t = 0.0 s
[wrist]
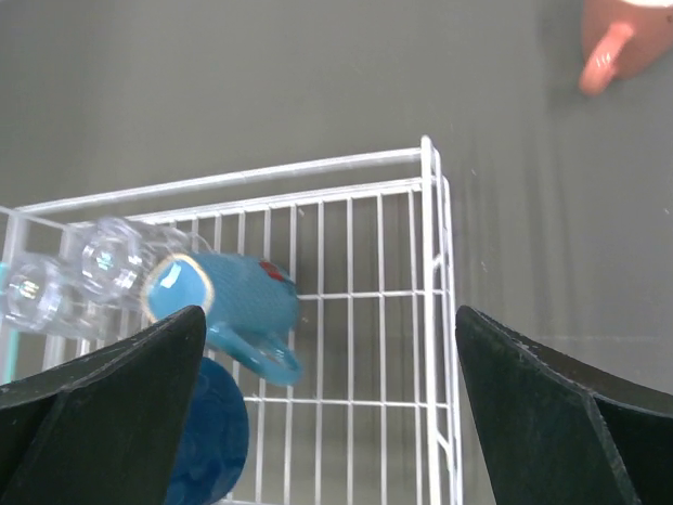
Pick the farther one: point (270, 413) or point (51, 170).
Point (51, 170).
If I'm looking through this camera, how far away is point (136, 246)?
0.32 m.
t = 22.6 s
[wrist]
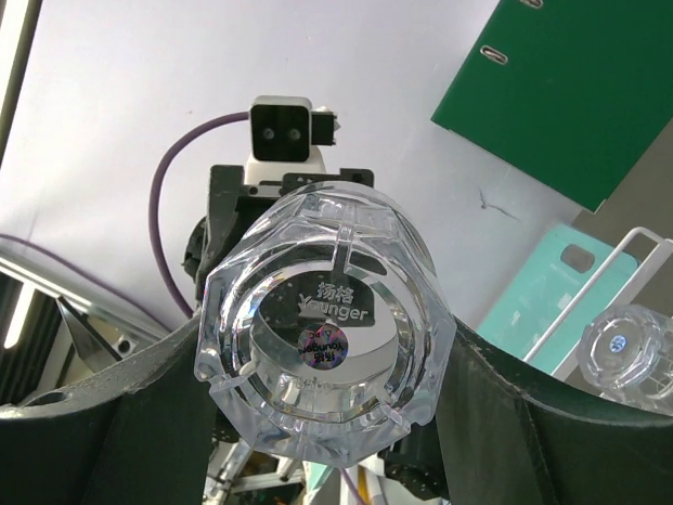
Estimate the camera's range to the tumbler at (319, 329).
0.10 m.
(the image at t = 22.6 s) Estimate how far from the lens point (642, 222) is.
0.53 m.
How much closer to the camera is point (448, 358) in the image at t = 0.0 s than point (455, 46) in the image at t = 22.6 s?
0.32 m.
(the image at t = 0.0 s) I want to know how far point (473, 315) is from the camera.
0.13 m.
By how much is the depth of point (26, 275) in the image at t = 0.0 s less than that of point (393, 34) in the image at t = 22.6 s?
0.32 m.
